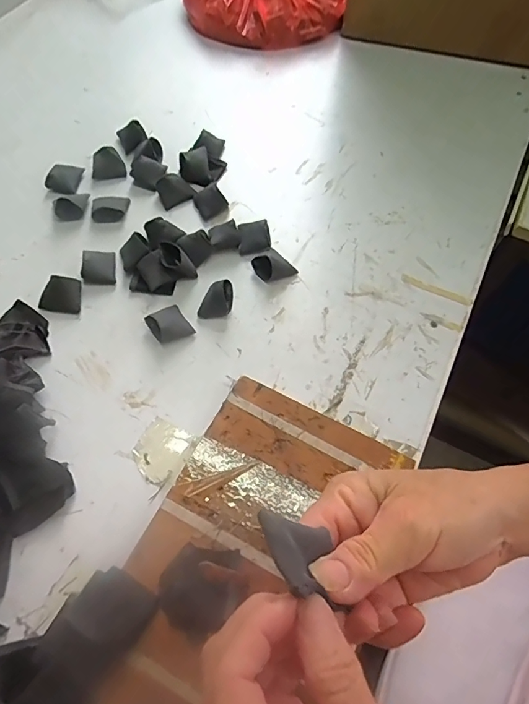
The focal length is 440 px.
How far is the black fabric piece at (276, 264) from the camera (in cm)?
49.3
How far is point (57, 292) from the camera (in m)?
0.457
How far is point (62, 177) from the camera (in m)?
0.552
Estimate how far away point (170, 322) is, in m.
0.439
